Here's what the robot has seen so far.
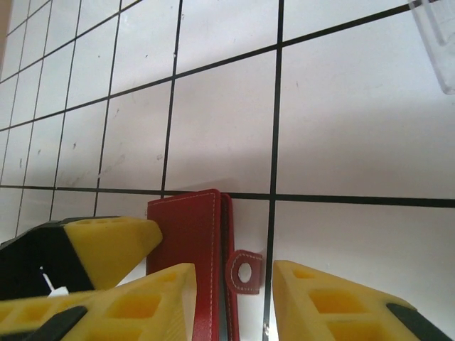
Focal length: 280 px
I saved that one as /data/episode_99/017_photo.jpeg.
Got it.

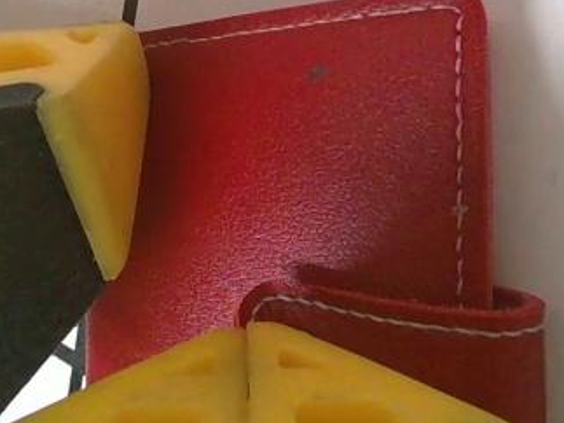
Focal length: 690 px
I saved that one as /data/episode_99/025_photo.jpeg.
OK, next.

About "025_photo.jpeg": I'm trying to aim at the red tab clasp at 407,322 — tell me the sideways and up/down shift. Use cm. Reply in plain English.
The offset is 2.1 cm right and 0.8 cm up.

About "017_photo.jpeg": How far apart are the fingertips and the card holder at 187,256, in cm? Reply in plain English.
Estimated at 9.8 cm.

